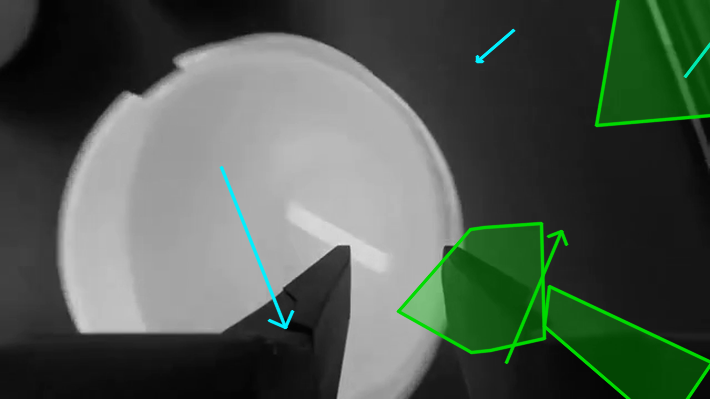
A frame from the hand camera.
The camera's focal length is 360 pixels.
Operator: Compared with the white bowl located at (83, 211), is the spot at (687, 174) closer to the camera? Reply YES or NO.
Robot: NO.
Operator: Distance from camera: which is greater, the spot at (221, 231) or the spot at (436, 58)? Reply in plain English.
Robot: The spot at (436, 58).
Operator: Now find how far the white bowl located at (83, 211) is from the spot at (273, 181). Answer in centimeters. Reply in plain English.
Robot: 9.8 cm or so.
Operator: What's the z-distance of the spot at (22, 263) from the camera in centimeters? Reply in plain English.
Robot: Roughly 27.7 cm.
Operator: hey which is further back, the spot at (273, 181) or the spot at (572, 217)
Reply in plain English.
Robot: The spot at (572, 217) is farther.
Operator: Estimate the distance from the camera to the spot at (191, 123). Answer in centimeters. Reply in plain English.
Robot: About 20.0 cm.
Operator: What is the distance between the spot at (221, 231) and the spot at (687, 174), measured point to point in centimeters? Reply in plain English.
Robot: Somewhere around 32.7 cm.
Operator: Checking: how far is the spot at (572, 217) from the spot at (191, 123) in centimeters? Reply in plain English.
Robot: Around 26.3 cm, point to point.
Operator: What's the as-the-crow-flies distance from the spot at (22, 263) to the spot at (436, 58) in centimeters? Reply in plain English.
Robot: 35.8 cm or so.
